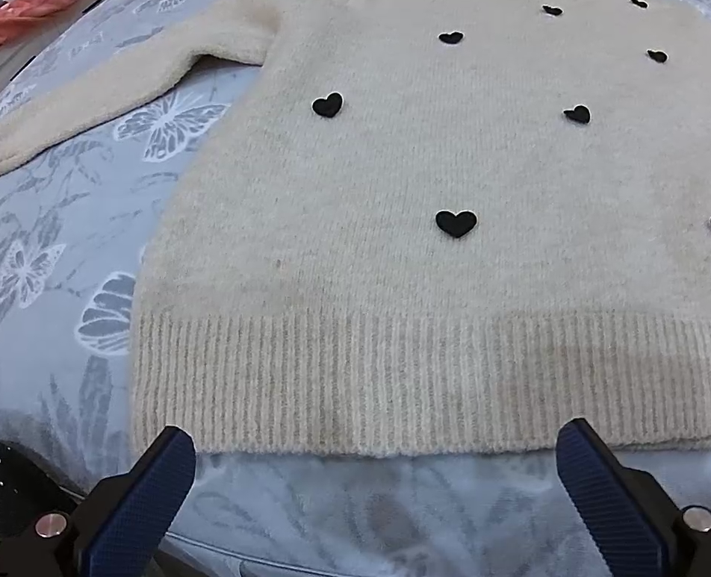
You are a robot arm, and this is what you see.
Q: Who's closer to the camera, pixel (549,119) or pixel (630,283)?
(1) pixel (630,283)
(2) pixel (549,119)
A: 1
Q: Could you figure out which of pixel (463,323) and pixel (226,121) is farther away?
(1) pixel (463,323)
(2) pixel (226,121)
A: 2
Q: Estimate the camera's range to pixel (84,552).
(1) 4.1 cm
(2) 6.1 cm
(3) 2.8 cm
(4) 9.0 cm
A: 2
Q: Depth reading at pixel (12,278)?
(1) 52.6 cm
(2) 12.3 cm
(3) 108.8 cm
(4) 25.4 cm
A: 4
